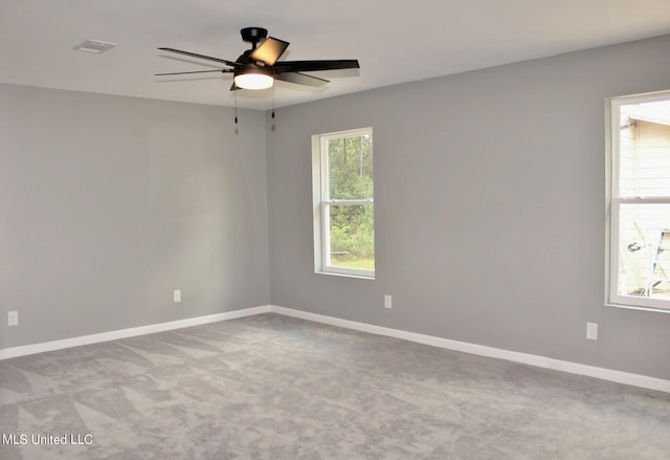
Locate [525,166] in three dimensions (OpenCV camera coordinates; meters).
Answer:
(1.49, -0.50, 4.16)

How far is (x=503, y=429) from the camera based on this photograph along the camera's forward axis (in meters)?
3.06

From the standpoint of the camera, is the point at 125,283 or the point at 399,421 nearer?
the point at 399,421

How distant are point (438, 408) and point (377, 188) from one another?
2.40m

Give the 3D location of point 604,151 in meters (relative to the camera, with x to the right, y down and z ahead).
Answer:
(1.92, -0.56, 3.77)

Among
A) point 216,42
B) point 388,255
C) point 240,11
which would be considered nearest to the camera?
point 240,11

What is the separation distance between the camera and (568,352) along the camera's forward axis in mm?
3992

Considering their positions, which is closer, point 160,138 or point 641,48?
point 641,48

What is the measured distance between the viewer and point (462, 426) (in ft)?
10.2

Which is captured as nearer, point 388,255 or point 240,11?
point 240,11

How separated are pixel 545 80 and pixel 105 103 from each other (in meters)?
3.95

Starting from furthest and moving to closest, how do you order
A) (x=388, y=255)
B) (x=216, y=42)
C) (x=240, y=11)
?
(x=388, y=255) > (x=216, y=42) > (x=240, y=11)

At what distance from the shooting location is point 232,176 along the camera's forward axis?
604cm

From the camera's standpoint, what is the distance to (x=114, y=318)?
519 centimetres

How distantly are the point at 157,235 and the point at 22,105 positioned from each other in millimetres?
1680

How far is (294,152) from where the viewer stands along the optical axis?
5.98 metres

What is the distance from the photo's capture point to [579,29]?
3.33 metres

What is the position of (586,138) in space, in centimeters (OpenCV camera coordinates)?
(182, -66, 384)

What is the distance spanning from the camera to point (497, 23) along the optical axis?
3.21 meters

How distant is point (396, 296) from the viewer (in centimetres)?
509

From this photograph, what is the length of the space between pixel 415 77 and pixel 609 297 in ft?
7.75

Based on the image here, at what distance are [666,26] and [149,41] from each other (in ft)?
10.7

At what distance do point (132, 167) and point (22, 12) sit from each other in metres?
2.50
